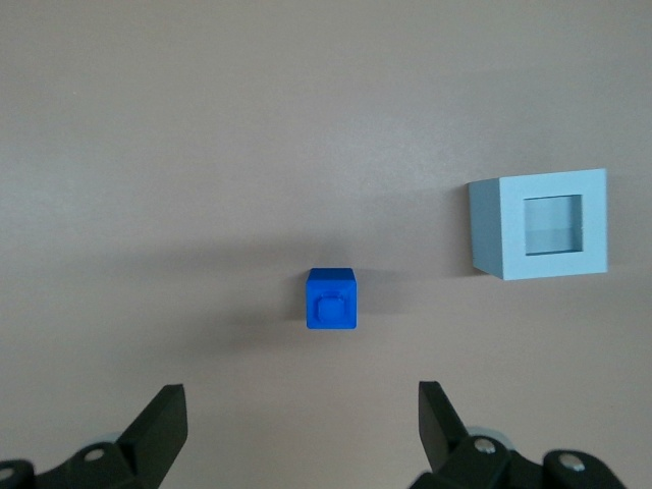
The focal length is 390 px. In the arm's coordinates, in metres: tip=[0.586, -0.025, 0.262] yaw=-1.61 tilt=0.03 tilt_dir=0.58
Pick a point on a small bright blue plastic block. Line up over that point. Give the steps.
Small bright blue plastic block: pixel (331, 287)
Where the gripper would land: (325, 281)
Offset right in the picture ≈ 0.005 m
Offset up in the picture ≈ -0.005 m
Picture right, in the arm's axes = (cos(yaw), sin(yaw)) = (cos(-1.61), sin(-1.61)) = (-0.039, -0.999)
Picture up, in the arm's axes = (-sin(yaw), cos(yaw)) = (0.999, -0.039)
Move = offset right * picture right + offset up * picture up = 0.005 * (-0.039, -0.999) + (-0.005) * (0.999, -0.039) = (-0.005, -0.005) m
Target = tip + move = (0.586, -0.025) + (-0.005, -0.005) = (0.581, -0.030) m
Length of the move = sqrt((-0.005)^2 + (-0.005)^2) = 0.007 m
Lined up to begin with (within 0.02 m)? 0.007 < 0.02, so yes
